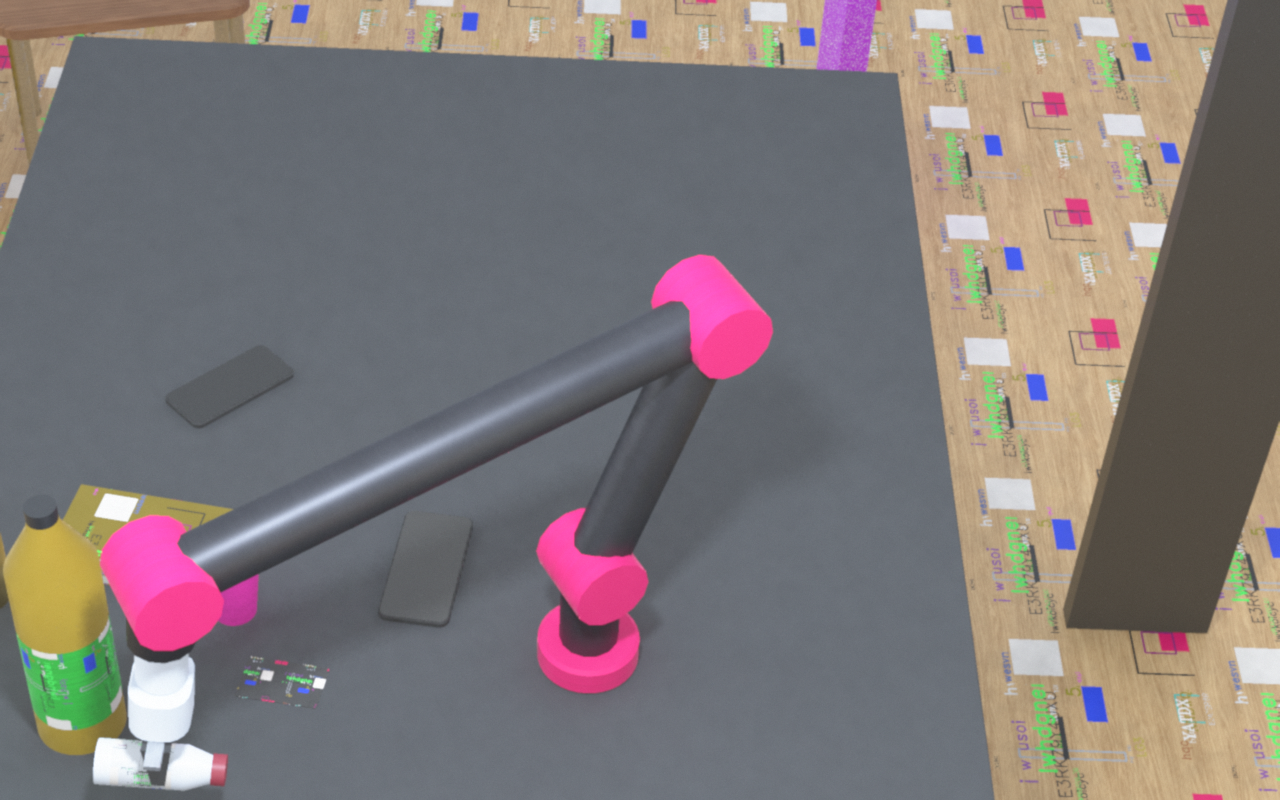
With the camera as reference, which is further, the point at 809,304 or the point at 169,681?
the point at 809,304

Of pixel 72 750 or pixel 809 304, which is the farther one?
pixel 809 304

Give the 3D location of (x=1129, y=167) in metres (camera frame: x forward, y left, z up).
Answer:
(4.413, -0.981, 0.466)

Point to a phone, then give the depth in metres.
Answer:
[229,386], 2.581 metres

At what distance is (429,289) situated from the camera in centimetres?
273.8

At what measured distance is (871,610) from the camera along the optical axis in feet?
7.82

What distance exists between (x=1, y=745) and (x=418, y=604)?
0.45 m

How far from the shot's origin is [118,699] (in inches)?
86.19

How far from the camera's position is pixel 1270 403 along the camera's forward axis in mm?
3164

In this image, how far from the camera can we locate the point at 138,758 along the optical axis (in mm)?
2059

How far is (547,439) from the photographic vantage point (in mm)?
2554

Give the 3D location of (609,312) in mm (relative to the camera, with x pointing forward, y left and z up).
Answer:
(2723, 38, 108)

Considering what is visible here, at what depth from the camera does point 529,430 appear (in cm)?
199.4

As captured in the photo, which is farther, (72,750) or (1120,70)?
(1120,70)

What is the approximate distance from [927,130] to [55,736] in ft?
8.92

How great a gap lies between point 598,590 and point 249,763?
0.39 meters

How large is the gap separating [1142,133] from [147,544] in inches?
120.14

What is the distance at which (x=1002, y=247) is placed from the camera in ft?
13.80
